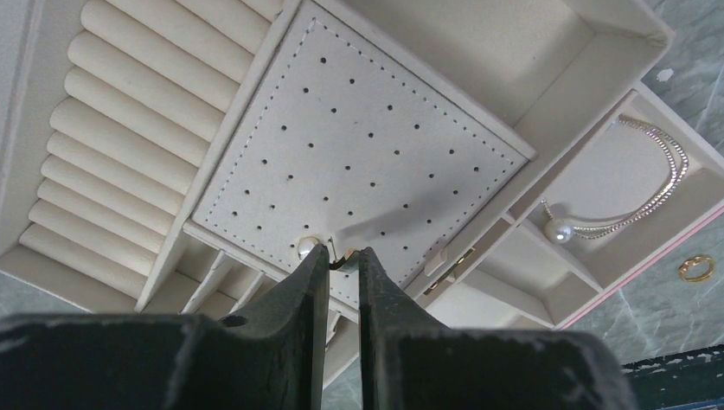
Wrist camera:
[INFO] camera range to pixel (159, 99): 0.143 metres
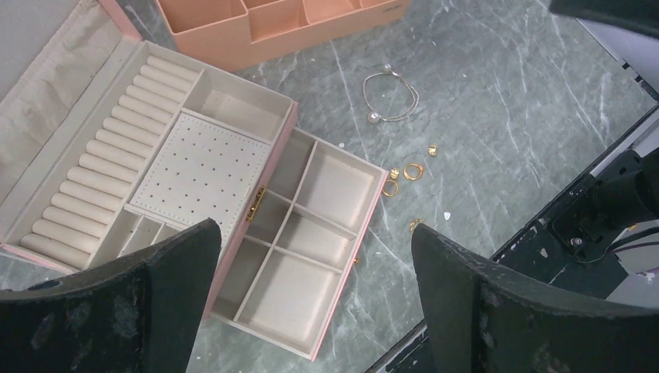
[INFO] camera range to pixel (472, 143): 0.458 metres
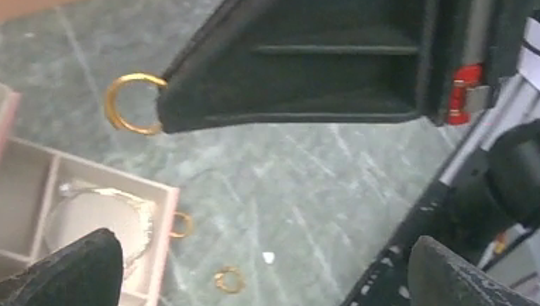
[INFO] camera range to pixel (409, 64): 0.182 metres
